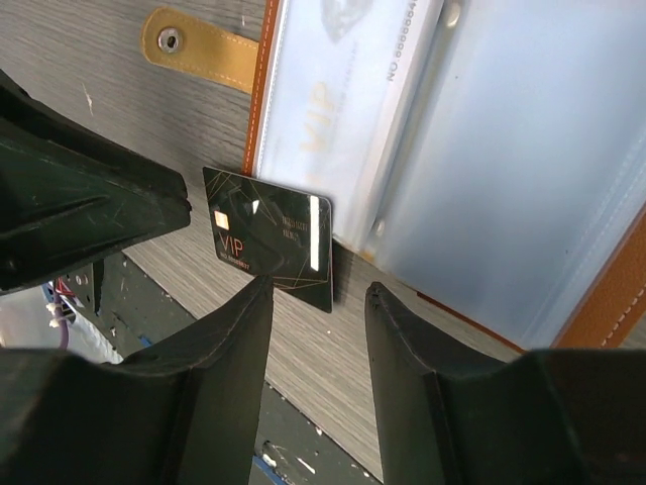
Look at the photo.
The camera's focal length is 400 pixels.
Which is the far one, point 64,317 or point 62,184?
Point 64,317
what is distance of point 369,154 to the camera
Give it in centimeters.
Approximately 13.6 centimeters
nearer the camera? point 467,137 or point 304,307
Point 467,137
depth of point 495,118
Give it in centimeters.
Approximately 10.9 centimeters
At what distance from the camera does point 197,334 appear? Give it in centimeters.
Approximately 9.1 centimeters
